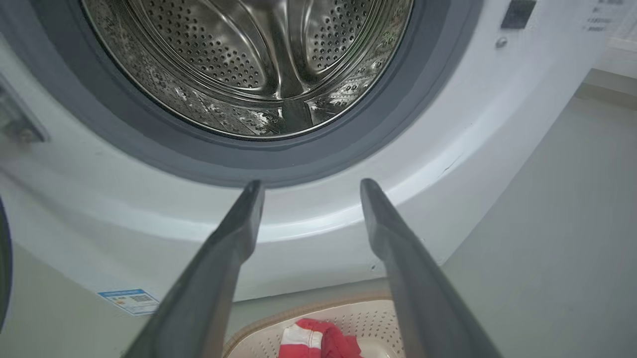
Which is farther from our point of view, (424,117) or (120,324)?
(120,324)

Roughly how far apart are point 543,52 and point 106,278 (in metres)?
0.565

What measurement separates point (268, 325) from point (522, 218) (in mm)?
666

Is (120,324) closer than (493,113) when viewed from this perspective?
No

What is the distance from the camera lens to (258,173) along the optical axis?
268mm

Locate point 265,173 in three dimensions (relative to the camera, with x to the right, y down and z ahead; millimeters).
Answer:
(-57, 0, 270)

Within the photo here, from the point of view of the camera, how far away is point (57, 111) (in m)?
0.187

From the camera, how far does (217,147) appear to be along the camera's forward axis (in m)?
0.289

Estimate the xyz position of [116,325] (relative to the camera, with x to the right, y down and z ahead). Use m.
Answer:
(-0.386, 0.294, 0.450)

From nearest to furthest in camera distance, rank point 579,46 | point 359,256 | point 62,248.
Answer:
point 579,46, point 62,248, point 359,256

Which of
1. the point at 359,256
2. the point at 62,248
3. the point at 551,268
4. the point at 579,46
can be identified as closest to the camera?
the point at 579,46

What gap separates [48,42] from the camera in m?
0.155

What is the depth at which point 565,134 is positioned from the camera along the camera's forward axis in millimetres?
872

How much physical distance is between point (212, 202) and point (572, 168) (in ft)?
3.420

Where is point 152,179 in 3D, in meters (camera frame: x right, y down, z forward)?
(-0.170, 0.006, 0.249)

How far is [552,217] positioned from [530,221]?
0.068 m

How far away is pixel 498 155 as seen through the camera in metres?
0.272

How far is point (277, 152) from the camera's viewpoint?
29.9cm

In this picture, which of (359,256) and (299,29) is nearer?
(359,256)

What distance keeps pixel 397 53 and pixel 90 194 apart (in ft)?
1.139

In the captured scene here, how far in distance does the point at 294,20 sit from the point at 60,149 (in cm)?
46.5

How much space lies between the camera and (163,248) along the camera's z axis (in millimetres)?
298

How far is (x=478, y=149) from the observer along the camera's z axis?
0.848 ft
